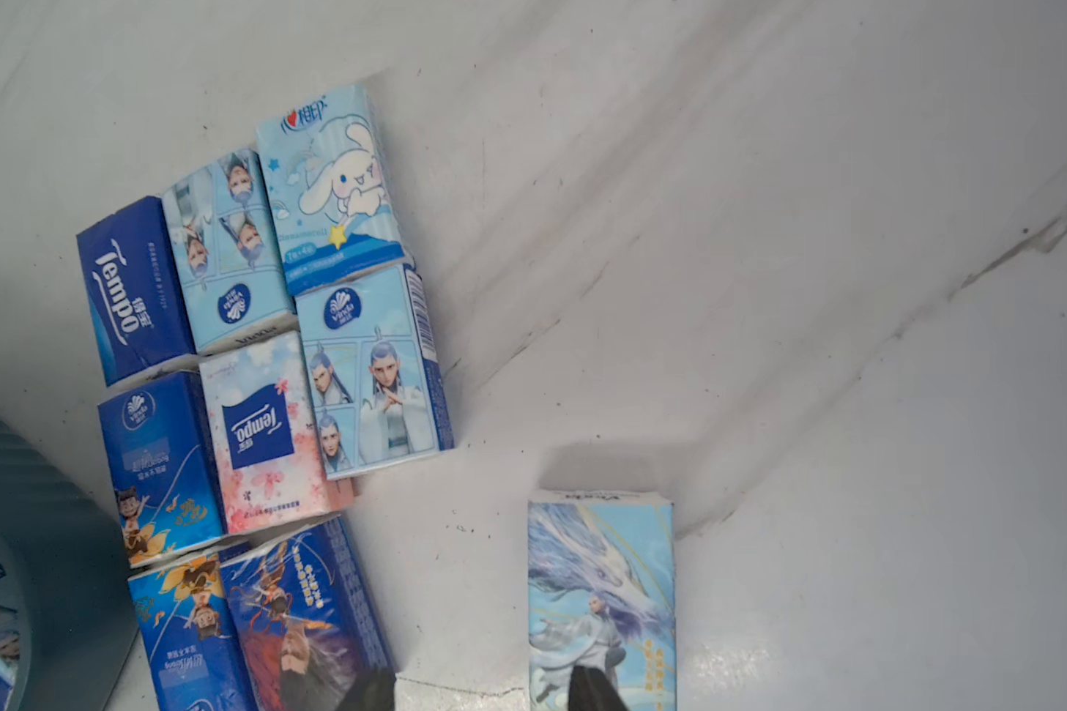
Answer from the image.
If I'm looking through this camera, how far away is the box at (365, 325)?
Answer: 19.8 cm
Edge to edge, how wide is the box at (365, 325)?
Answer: 5.3 cm
